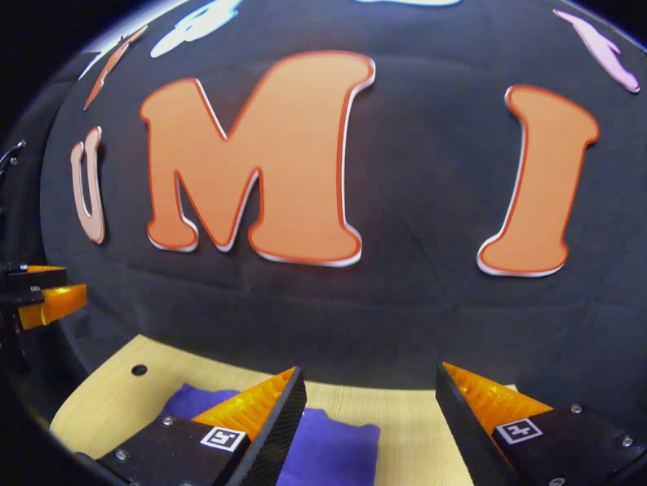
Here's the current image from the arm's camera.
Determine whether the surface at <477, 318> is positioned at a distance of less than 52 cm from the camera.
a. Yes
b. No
a
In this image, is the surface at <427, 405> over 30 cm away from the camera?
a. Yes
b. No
a
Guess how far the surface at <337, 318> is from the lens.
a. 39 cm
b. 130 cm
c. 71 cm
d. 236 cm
a
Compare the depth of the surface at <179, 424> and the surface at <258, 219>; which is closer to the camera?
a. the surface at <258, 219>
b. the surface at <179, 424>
b
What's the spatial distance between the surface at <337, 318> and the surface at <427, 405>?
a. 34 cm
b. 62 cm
a
